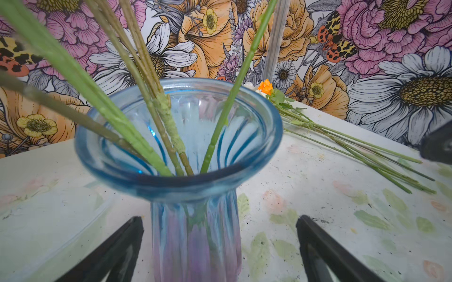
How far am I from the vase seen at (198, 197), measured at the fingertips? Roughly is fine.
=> 5 centimeters
